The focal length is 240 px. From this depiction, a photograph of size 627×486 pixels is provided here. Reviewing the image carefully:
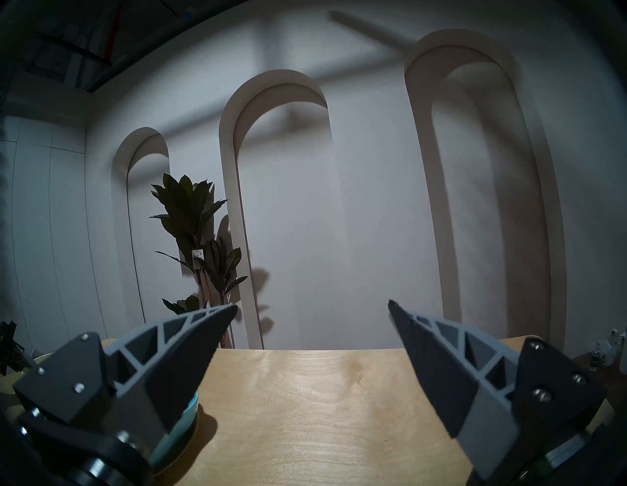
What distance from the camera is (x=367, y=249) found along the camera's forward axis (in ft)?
4.63

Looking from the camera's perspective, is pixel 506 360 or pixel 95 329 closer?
pixel 506 360

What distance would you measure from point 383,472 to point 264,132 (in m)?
1.95

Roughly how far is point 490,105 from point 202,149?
2.03m

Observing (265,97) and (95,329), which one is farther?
(95,329)

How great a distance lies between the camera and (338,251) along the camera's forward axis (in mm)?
1648

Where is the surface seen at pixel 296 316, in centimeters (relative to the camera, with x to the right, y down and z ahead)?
(-10.1, 55.5, 175.2)

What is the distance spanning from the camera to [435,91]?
56.95 inches

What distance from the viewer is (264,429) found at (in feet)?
0.93

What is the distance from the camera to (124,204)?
6.949 ft

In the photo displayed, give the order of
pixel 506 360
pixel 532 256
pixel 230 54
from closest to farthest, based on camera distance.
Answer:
pixel 506 360 → pixel 532 256 → pixel 230 54

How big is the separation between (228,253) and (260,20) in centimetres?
177.9

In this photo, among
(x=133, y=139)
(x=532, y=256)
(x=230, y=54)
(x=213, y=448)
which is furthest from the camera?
(x=133, y=139)

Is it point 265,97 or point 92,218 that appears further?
point 92,218

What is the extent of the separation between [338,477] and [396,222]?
1.31 m

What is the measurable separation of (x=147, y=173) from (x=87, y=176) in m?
0.78

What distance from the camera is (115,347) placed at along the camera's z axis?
67mm

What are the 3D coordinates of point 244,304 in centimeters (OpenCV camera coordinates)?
(-47.5, 45.4, 169.9)

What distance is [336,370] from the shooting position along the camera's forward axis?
0.41 m

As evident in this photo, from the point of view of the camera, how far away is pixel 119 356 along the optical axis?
0.07 metres

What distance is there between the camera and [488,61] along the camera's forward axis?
132.4 centimetres

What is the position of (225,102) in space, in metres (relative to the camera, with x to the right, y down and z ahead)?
(-0.612, -1.014, 1.627)

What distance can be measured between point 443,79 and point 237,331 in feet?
7.45
